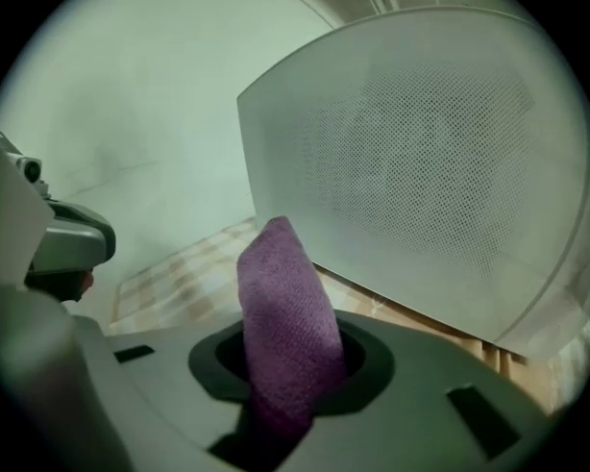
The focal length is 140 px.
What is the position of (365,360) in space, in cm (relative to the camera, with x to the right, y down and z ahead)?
(2.8, 4.8, 4.3)

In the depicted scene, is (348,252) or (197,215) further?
(197,215)

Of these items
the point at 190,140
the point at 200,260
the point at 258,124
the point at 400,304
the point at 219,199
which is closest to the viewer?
the point at 400,304

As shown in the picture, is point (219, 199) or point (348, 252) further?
point (219, 199)

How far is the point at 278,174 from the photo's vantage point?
17.1 cm

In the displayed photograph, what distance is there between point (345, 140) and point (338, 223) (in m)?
0.074

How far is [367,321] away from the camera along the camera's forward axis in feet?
0.225

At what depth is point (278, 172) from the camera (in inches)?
6.66

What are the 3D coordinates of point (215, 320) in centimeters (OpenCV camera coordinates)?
(-8.3, 8.9, 12.8)

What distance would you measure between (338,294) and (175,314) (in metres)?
0.204

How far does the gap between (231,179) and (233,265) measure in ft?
1.135

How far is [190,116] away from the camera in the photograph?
0.947 feet

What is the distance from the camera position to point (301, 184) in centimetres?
15.2

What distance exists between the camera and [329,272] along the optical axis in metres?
0.191

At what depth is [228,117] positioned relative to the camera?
0.371 metres

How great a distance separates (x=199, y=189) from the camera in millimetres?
377

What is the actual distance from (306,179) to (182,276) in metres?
0.245

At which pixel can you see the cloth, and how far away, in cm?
(283, 301), 6.6 cm
